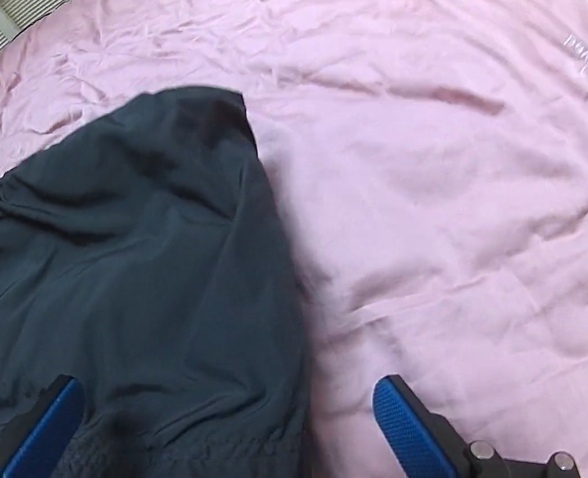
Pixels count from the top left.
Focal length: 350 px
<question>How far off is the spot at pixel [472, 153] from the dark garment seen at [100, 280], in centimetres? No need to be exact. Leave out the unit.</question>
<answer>27</answer>
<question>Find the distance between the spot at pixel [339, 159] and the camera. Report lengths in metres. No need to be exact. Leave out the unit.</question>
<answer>0.24</answer>
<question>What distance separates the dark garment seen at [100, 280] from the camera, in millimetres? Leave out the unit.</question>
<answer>191</answer>
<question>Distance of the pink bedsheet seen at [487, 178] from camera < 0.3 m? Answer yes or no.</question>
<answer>yes</answer>
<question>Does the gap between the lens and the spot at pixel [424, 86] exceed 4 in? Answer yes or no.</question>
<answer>yes</answer>
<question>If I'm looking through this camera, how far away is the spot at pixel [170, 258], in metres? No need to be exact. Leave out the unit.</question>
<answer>0.20</answer>
